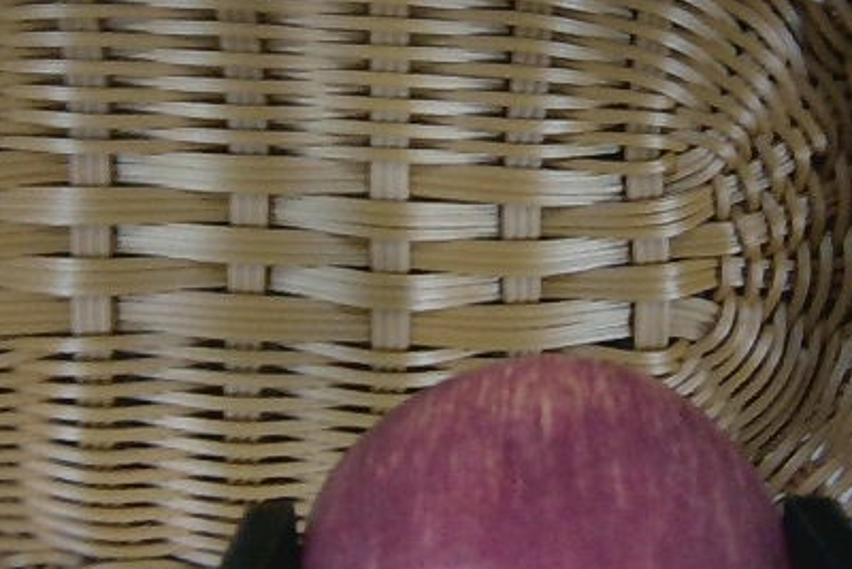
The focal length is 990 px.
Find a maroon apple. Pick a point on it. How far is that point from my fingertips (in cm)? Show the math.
Where the fingertips would meet: pixel (535, 540), depth ≈ 16.0 cm
Maroon apple: pixel (546, 529), depth ≈ 13.2 cm
Ahead = object depth - fingertip depth = 13.2 - 16.0 = -2.8 cm
Right of the fingertips ≈ -0.1 cm
Down from the fingertips ≈ -1.1 cm
Straight-line distance = √(ahead² + right² + down²) = √((-2.8)² + (-0.1)² + (-1.1)²) = 3.0 cm
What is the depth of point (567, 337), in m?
0.234
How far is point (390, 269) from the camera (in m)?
0.226
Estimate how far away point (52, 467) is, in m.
0.229
